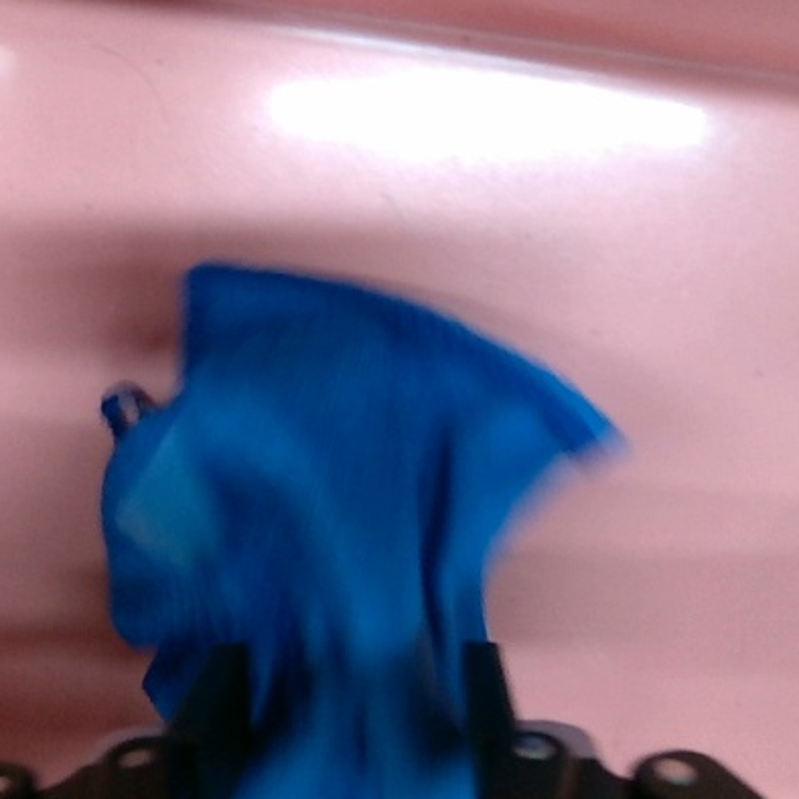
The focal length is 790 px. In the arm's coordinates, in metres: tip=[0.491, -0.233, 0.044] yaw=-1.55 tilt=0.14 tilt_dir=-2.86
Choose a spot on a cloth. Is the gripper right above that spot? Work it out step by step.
Cloth: pixel (309, 507)
Where the gripper would land: (354, 684)
Error right in the image ≈ -0.007 m
Error up in the image ≈ 0.042 m
Image right, in the arm's axes = (cos(yaw), sin(yaw)) = (cos(-1.55), sin(-1.55)) = (0.021, -1.000)
Image up, in the arm's axes = (-sin(yaw), cos(yaw)) = (1.000, 0.021)
Move = error right × image right + error up × image up = -0.007 × (0.021, -1.000) + 0.042 × (1.000, 0.021) = (0.042, 0.008) m
Goal = tip + move = (0.491, -0.233) + (0.042, 0.008) = (0.533, -0.225) m
Distance to move = √(0.042² + 0.008²) = 0.043 m
Lined up (within 0.02 m)? 0.043 ≥ 0.02, so no
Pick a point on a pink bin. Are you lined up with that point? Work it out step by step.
Pink bin: pixel (722, 161)
Where the gripper would land: (354, 684)
Error right in the image ≈ 0.087 m
Error up in the image ≈ 0.105 m
Image right, in the arm's axes = (cos(yaw), sin(yaw)) = (cos(-1.55), sin(-1.55)) = (0.021, -1.000)
Image up, in the arm's axes = (-sin(yaw), cos(yaw)) = (1.000, 0.021)
Move = error right × image right + error up × image up = 0.087 × (0.021, -1.000) + 0.105 × (1.000, 0.021) = (0.107, -0.085) m
Goal = tip + move = (0.491, -0.233) + (0.107, -0.085) = (0.598, -0.318) m
Distance to move = √(0.107² + (-0.085)²) = 0.137 m
Lined up (within 0.02 m)? 0.137 ≥ 0.02, so no
